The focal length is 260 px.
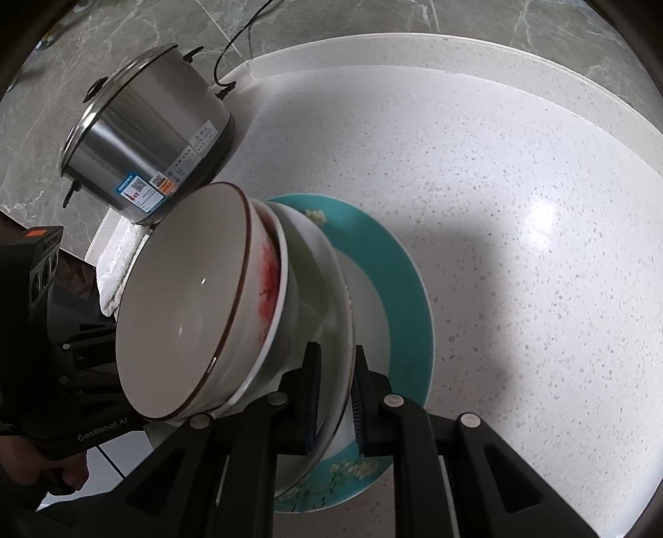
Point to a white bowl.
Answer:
(319, 290)

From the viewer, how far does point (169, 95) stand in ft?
0.645

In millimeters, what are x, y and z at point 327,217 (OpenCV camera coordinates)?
(-3, -40, 144)

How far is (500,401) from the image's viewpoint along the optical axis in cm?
12.1

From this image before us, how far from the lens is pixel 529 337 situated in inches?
4.98

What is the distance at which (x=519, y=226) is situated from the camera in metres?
0.151

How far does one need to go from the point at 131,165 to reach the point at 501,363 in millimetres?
418

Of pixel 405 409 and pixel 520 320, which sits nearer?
pixel 405 409

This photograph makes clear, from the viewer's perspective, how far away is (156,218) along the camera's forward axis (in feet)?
0.985

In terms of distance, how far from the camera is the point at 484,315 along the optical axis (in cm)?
14.3

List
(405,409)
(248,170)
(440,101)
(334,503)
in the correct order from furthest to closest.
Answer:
(248,170)
(440,101)
(334,503)
(405,409)

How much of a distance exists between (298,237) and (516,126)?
10.46 inches

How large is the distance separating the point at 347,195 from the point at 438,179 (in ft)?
0.266

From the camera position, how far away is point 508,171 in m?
0.168

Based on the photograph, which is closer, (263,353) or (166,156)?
(263,353)

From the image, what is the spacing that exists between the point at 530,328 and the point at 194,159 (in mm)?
392

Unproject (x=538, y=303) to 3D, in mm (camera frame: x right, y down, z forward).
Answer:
(139, 12, 130)

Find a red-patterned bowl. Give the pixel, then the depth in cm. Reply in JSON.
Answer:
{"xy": [272, 282], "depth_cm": 8.7}

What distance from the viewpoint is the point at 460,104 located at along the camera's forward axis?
8.33 inches
